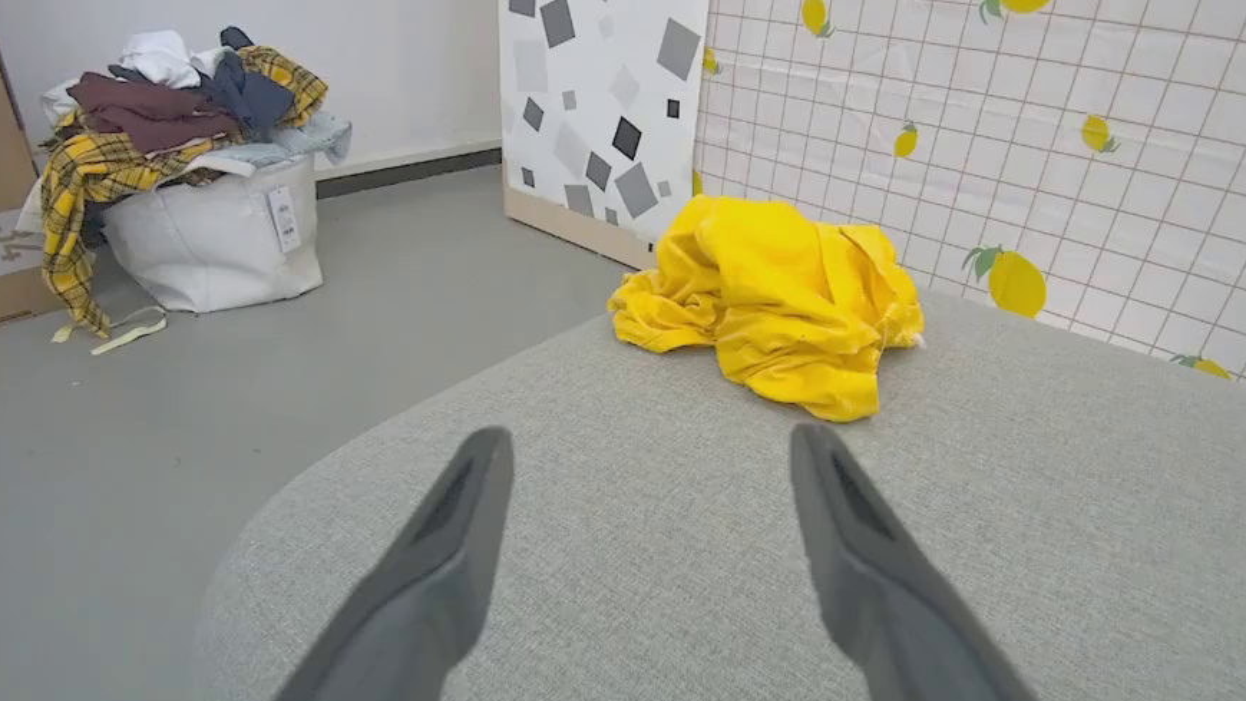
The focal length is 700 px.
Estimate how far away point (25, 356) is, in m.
1.14
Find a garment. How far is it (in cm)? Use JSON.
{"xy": [773, 294], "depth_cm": 37.5}
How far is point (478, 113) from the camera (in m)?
1.98
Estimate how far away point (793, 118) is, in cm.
111.7
